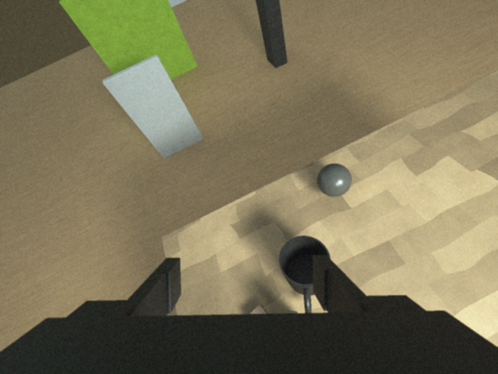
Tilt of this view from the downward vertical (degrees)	36 degrees
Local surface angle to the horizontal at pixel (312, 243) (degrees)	89 degrees
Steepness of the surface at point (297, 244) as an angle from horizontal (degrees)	89 degrees
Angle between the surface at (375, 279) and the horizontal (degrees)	0 degrees
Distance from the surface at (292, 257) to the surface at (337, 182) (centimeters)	18.1cm
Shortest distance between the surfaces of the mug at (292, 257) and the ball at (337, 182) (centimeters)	12.6cm
